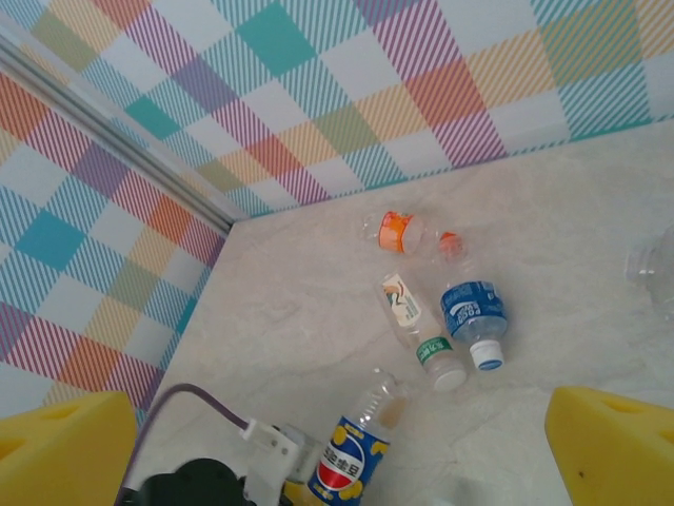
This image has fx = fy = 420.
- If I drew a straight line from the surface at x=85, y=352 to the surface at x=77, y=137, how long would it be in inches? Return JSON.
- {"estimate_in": 16.6}
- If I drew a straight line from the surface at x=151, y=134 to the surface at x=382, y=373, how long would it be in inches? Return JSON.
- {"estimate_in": 26.1}
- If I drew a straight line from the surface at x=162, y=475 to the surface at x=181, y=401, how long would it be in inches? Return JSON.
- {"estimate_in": 20.5}
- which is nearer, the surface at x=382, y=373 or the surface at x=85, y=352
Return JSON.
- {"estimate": "surface at x=382, y=373"}
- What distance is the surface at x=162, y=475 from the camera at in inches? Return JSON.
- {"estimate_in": 11.2}
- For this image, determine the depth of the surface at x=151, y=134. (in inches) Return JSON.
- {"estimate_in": 33.0}
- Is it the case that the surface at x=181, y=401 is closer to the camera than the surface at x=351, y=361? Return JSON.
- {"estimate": false}
